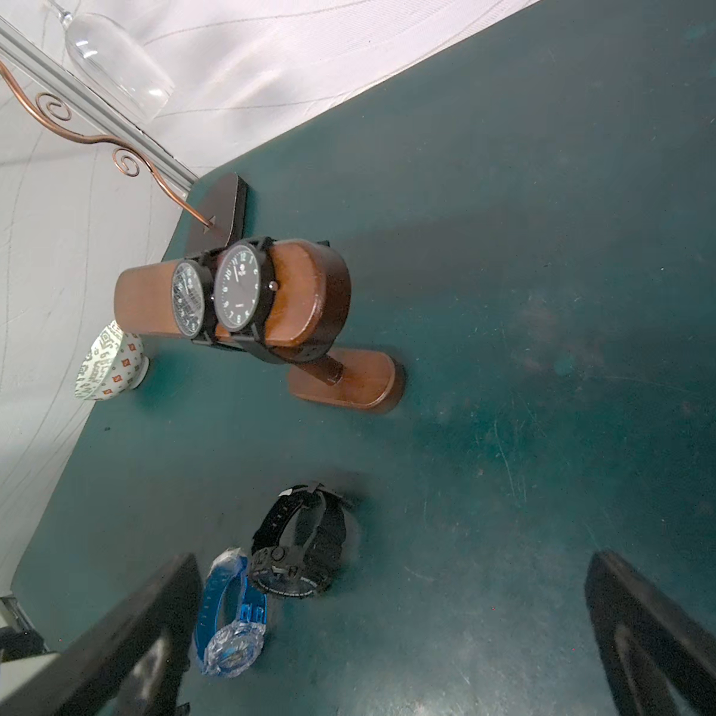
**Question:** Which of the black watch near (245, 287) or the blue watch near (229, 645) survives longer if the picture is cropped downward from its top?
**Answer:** The blue watch.

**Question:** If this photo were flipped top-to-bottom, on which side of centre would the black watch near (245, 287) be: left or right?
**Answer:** Left.

